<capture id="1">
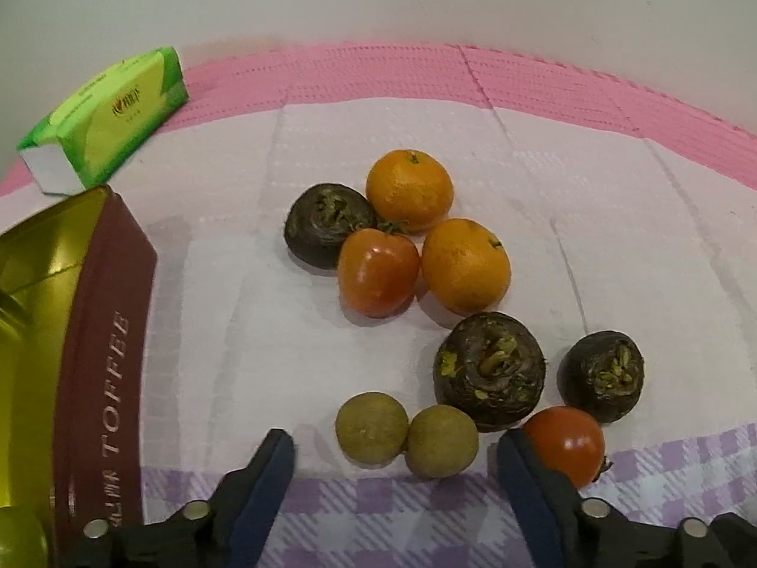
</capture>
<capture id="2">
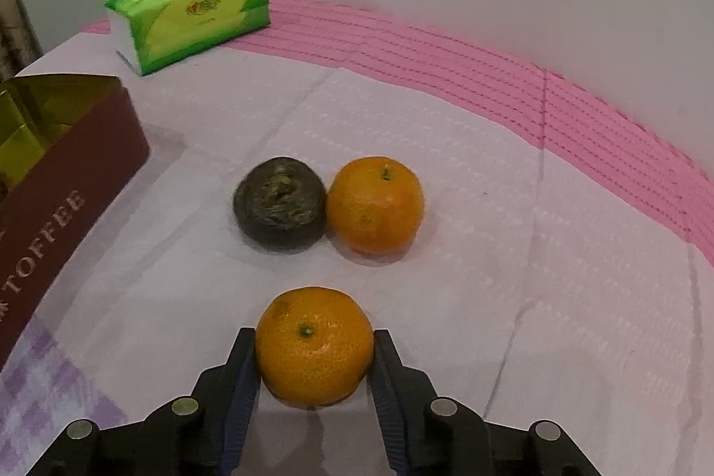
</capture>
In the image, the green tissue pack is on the left.
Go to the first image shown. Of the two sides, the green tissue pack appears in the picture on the left.
